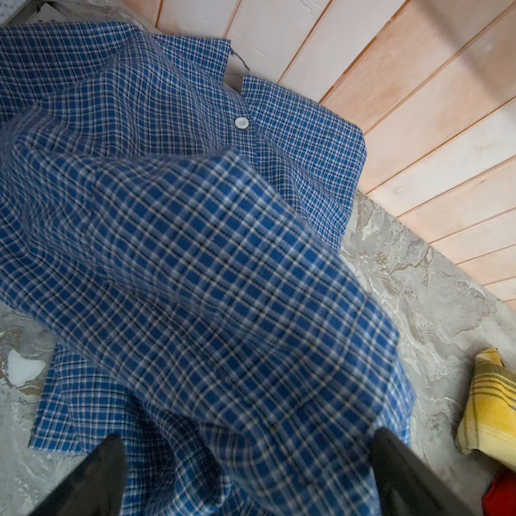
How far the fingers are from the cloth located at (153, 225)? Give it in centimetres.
7.6 centimetres
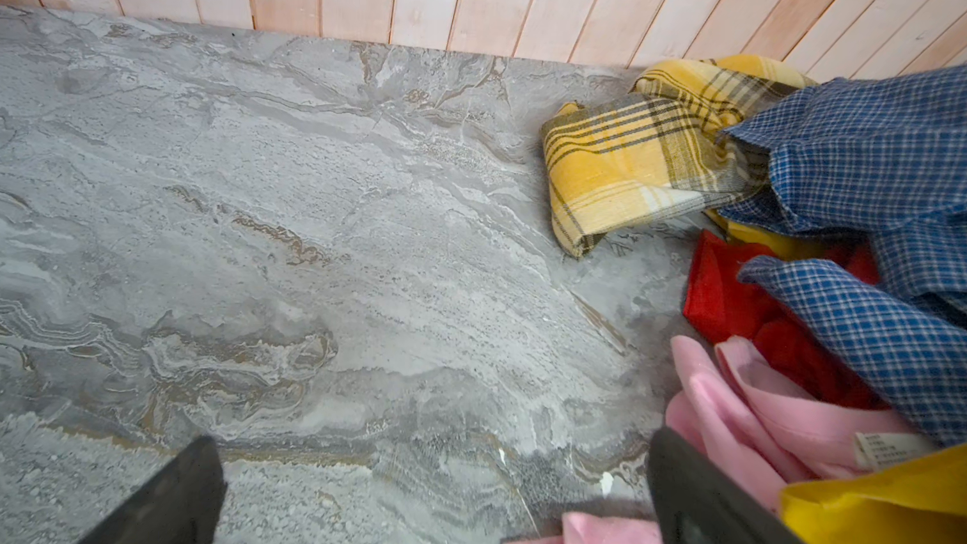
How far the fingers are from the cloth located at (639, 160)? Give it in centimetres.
28.5 centimetres
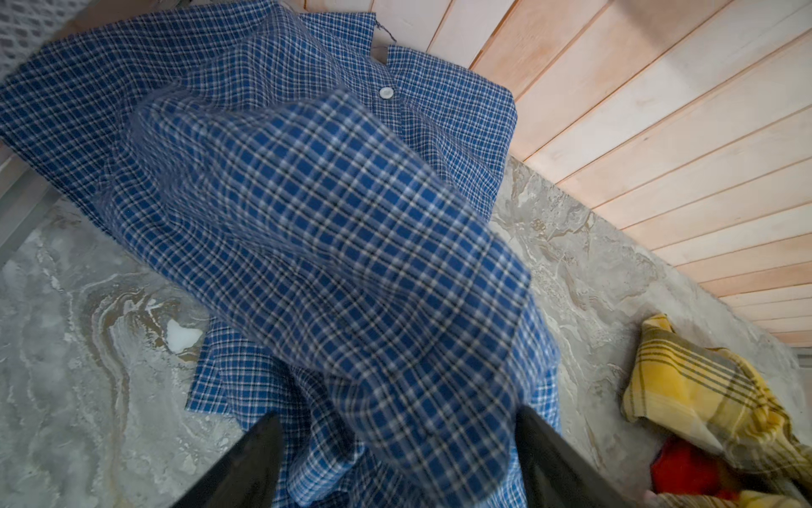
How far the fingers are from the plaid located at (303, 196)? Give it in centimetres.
8.1 centimetres
